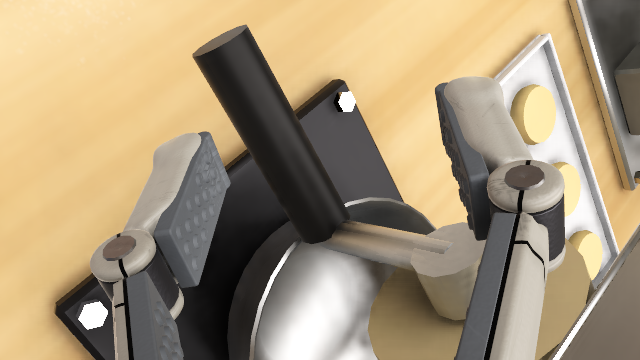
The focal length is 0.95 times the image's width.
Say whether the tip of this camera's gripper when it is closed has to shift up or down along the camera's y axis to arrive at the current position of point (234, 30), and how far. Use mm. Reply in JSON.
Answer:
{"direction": "up", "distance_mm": 54}

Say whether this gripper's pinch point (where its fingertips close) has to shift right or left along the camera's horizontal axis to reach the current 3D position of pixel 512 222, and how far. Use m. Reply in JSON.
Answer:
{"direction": "right", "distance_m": 0.028}

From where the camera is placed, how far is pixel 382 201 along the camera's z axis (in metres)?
0.31

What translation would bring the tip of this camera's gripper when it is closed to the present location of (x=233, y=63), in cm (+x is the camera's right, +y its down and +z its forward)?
(-3.2, -3.9, 8.9)

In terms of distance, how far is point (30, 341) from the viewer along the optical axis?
10.77 inches

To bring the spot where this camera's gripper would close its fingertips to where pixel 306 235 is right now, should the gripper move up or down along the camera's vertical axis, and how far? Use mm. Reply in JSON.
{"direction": "down", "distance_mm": 26}

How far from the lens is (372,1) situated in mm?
382

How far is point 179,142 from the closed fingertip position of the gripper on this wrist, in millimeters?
34

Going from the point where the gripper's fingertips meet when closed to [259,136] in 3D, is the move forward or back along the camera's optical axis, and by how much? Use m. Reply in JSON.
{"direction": "forward", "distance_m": 0.102}

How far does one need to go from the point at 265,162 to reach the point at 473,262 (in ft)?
0.29

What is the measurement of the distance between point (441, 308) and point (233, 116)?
10.3 cm

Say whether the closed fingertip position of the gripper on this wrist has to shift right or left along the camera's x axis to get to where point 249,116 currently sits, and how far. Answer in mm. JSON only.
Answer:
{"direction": "left", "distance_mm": 28}

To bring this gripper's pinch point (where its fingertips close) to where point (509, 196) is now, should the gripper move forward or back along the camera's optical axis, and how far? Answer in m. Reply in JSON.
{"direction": "back", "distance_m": 0.034}

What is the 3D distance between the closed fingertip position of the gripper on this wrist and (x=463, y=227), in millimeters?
99

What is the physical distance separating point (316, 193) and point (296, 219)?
0.049 feet

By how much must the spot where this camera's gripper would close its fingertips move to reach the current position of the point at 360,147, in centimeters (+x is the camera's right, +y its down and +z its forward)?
(2.3, -1.7, 23.9)

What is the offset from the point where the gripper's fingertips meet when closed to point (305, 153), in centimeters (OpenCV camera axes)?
(-0.7, -0.8, 11.0)

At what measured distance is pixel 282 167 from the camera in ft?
0.78

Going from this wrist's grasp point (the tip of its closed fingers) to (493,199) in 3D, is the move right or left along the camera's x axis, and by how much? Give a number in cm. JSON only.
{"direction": "right", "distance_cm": 2.7}

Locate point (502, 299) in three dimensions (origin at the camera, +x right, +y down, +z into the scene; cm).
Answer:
(2.4, 1.6, 8.0)
